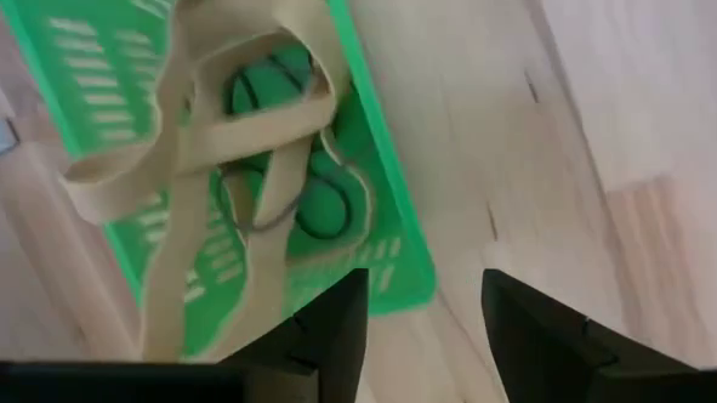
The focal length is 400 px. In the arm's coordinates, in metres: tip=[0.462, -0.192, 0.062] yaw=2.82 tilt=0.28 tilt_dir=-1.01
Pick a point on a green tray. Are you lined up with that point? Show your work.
Green tray: pixel (92, 38)
Where the gripper would land: (431, 271)
Offset right in the image ≈ -0.135 m
Offset up in the image ≈ 0.078 m
Image right, in the arm's axes = (cos(yaw), sin(yaw)) = (cos(2.82), sin(2.82)) = (-0.949, 0.316)
Image up, in the arm's axes = (-sin(yaw), cos(yaw)) = (-0.316, -0.949)
Move = offset right * image right + offset up * image up = -0.135 * (-0.949, 0.316) + 0.078 * (-0.316, -0.949) = (0.103, -0.117) m
Target = tip + move = (0.462, -0.192) + (0.103, -0.117) = (0.565, -0.309) m
Length of the move = sqrt(0.103^2 + (-0.117)^2) = 0.156 m
Lined up (within 0.02 m)? 0.156 >= 0.02, so no
